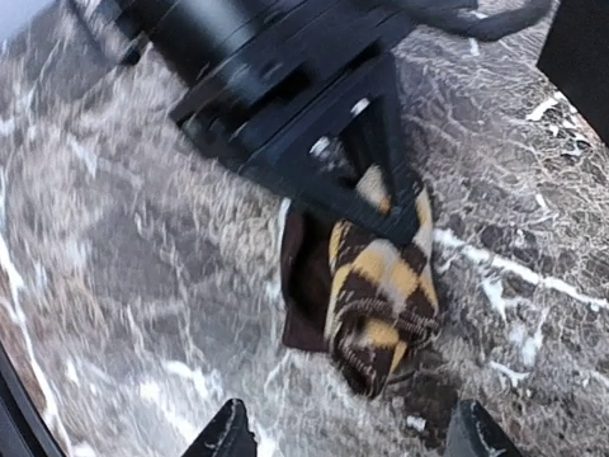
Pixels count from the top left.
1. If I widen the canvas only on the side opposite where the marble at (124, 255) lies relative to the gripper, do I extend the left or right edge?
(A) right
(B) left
(A)
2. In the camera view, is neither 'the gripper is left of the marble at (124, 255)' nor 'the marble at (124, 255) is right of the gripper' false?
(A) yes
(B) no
(B)
